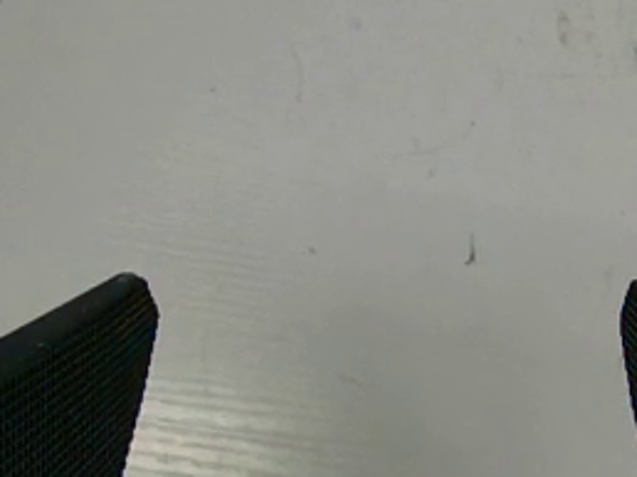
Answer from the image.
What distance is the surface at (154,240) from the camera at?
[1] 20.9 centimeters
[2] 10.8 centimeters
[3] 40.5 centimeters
3
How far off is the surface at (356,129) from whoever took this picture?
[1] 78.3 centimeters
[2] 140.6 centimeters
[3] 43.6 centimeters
3
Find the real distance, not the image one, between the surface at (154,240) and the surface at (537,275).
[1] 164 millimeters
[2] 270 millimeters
1
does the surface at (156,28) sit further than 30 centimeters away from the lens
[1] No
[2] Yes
2
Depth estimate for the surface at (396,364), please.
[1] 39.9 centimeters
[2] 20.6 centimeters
1
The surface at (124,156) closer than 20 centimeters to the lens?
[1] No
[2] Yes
1
